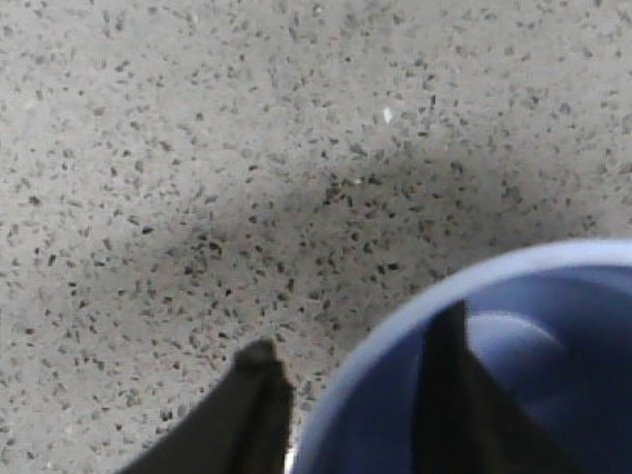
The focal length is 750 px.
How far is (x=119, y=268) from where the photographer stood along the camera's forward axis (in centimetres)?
20.3

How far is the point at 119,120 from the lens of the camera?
0.204 m

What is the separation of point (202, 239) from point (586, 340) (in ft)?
0.329

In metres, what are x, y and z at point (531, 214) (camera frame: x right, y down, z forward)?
(0.056, -0.006, 0.192)

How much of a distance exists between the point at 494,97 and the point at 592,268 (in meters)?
0.062

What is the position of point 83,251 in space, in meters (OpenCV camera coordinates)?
(-0.061, 0.004, 0.204)

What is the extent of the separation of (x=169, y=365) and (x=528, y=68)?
0.121 m

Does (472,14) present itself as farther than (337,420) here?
Yes

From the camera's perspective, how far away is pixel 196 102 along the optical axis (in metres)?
0.202

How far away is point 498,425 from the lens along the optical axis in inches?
3.55

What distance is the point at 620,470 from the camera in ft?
0.544

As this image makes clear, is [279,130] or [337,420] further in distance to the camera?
[279,130]

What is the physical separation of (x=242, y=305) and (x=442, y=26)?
0.090 m

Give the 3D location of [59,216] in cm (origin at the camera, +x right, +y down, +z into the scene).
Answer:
(-6.8, -0.6, 20.5)

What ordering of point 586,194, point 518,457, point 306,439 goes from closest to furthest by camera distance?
point 518,457 < point 306,439 < point 586,194

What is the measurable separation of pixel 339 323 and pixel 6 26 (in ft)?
0.391

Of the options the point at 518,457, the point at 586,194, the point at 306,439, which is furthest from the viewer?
the point at 586,194

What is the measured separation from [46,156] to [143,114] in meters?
0.028

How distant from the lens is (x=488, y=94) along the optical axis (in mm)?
194

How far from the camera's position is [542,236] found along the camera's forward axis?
19.2cm

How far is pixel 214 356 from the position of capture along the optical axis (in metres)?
0.199

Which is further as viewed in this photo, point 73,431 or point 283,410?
point 73,431

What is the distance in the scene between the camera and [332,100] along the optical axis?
199 mm
